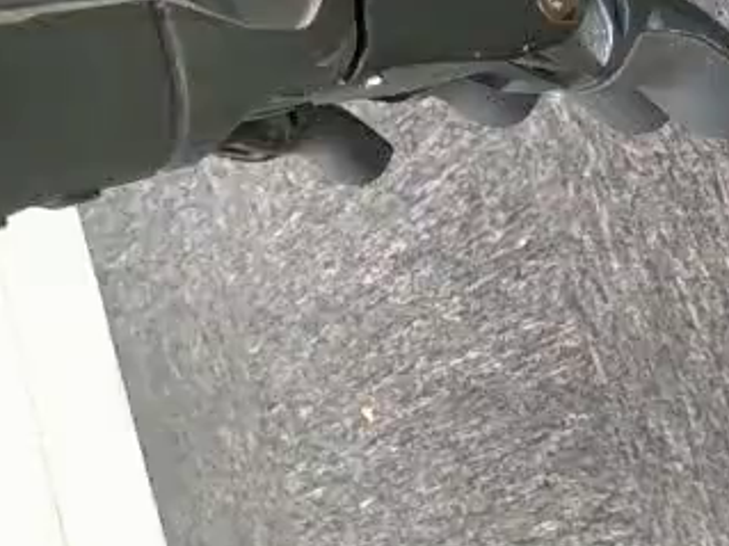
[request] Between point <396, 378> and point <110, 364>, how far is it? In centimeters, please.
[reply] 55.4 cm
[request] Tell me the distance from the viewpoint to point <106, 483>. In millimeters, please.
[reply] 1234 mm
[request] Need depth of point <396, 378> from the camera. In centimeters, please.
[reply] 85.6 cm
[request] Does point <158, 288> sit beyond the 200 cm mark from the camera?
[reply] no
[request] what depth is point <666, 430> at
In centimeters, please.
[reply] 63.7 cm
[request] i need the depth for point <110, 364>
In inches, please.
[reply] 50.7 in
